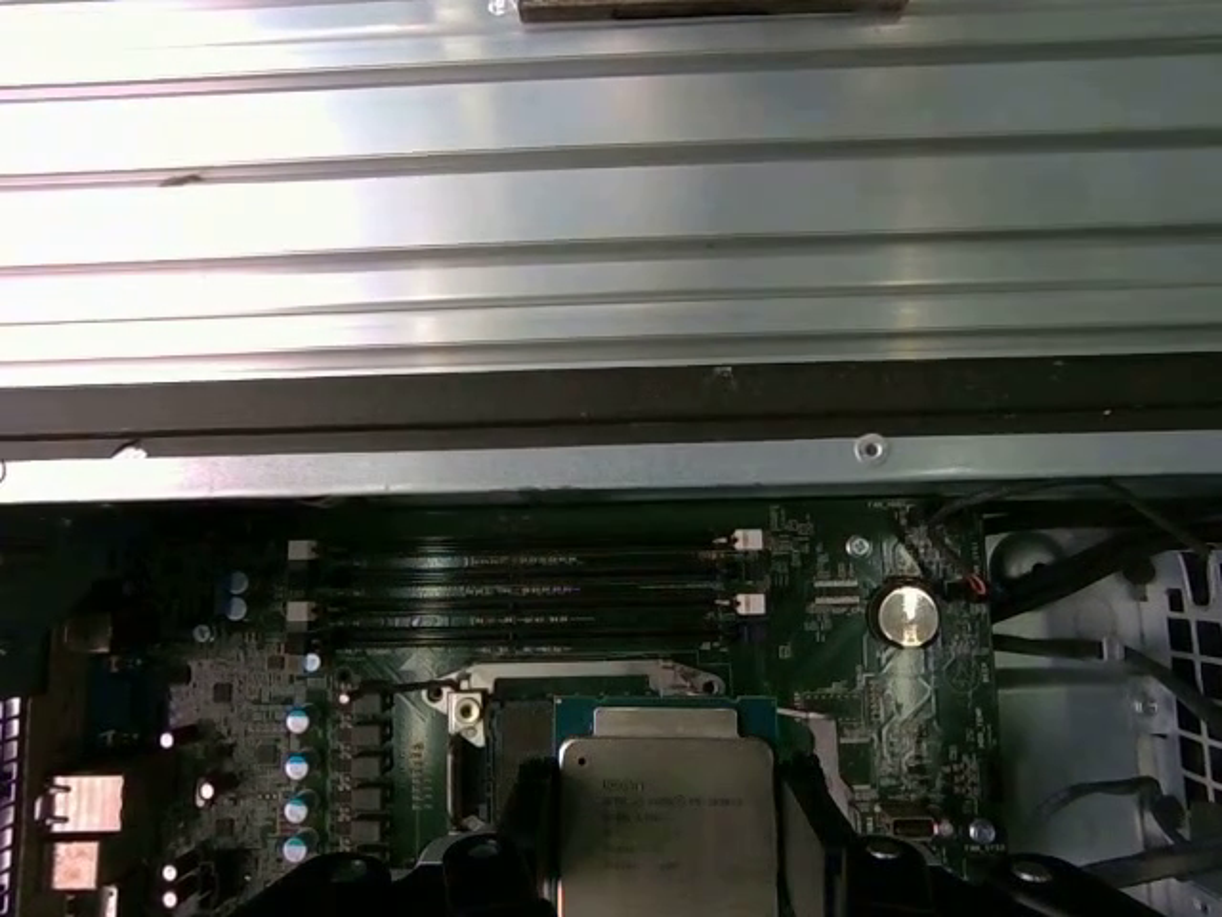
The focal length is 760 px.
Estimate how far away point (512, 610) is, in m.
0.261
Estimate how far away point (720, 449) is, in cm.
11.4
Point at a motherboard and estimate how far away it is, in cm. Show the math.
Pixel: (329, 677)
Edge pixels: (84, 718), (992, 669)
Apparent size = √((992 - 84)² + (718 - 669)²) = 909 px
Physical size ≈ 30.6 cm
Depth = focal length · physical size / apparent size = 760 · 30.6 / 909 = 25.6 cm
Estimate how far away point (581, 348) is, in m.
0.301
